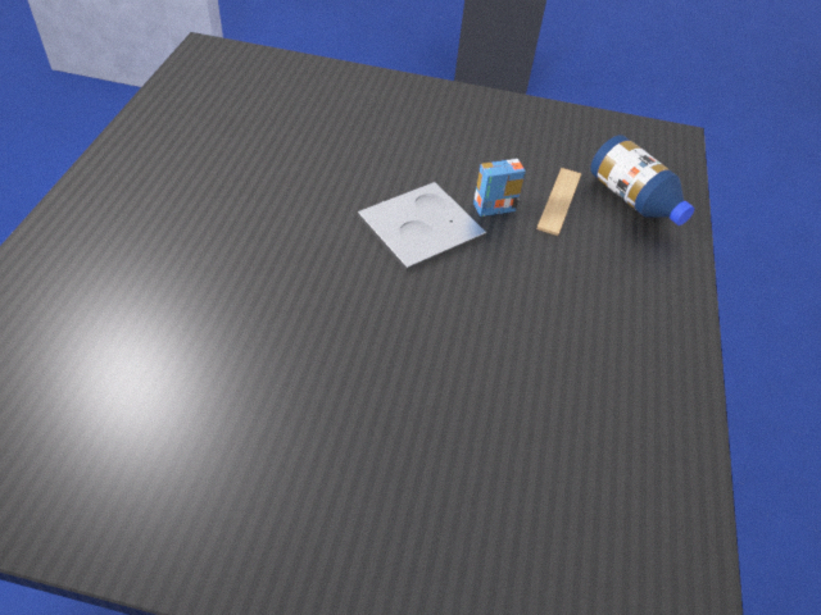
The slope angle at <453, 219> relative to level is 0°.
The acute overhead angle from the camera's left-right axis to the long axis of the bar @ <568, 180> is 69°.
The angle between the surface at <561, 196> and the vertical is 90°.
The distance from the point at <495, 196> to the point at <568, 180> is 145 mm.
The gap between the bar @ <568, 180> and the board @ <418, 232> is 75 mm.
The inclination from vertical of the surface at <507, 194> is 0°.
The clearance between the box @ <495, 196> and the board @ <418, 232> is 19 mm.
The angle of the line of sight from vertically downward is 41°.
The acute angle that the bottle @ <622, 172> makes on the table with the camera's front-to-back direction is 38°.
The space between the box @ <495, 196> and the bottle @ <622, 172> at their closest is 127 mm.
